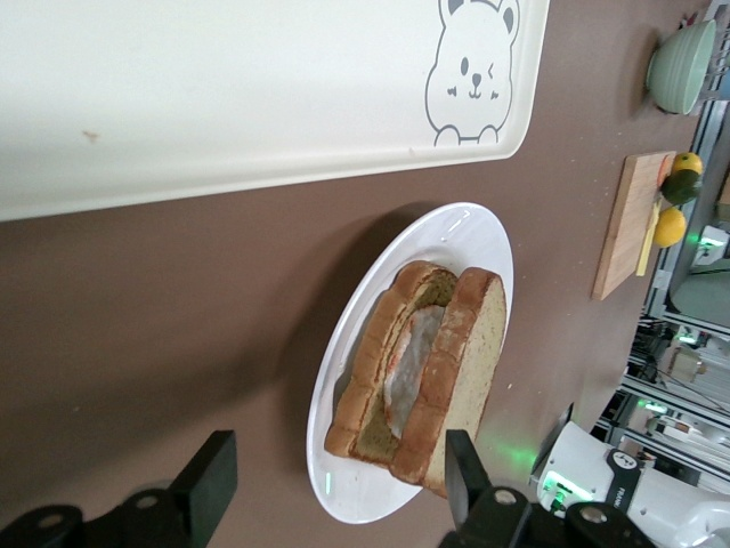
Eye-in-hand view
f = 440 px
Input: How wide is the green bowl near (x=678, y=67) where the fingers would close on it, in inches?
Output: 2.9 in.
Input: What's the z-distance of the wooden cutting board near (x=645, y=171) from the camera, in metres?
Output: 0.714 m.
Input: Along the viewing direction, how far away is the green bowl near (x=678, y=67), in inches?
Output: 23.1 in.
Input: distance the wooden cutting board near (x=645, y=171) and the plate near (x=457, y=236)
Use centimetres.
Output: 59.2 cm.
